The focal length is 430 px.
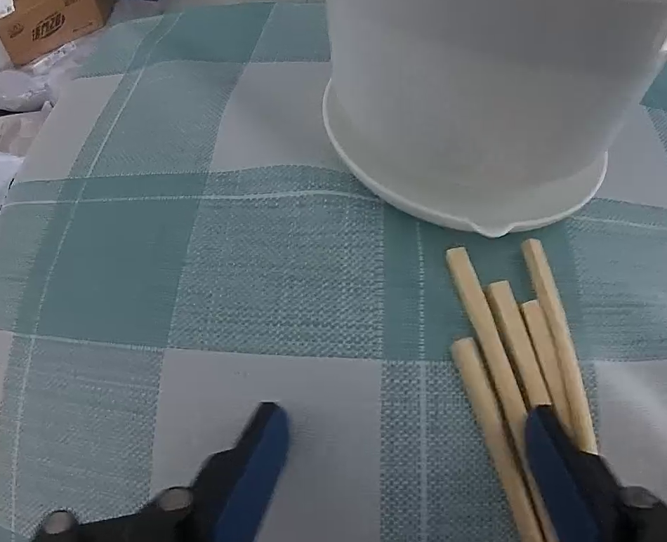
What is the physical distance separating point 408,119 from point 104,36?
239 mm

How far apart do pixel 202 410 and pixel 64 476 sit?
0.196ft

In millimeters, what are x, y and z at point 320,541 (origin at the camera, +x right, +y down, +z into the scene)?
(-6, 76, 106)

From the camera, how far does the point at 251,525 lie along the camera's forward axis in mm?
84

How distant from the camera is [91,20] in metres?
0.745

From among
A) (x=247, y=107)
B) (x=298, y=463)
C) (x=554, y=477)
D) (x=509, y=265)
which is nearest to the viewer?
(x=554, y=477)

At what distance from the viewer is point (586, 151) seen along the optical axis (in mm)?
110

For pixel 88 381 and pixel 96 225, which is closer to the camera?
pixel 88 381

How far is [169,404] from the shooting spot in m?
0.126

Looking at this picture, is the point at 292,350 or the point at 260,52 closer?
the point at 292,350

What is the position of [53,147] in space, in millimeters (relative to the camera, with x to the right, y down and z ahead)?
(-146, -65, 182)

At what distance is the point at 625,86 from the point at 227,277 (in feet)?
0.436

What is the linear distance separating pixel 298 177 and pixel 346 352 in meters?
0.071

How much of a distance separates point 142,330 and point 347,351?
2.78 inches

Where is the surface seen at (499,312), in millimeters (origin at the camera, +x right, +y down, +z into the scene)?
(52, 13, 130)

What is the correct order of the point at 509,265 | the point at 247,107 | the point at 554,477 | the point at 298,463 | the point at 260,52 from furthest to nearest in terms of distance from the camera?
the point at 260,52 → the point at 247,107 → the point at 509,265 → the point at 298,463 → the point at 554,477

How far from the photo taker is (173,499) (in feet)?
0.249

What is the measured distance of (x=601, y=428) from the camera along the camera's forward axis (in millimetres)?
114

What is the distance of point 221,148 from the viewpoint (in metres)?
0.172

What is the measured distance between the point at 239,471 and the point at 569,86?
0.115m

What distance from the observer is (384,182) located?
0.462ft

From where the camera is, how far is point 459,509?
10.8 cm

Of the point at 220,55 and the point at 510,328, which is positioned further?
the point at 220,55
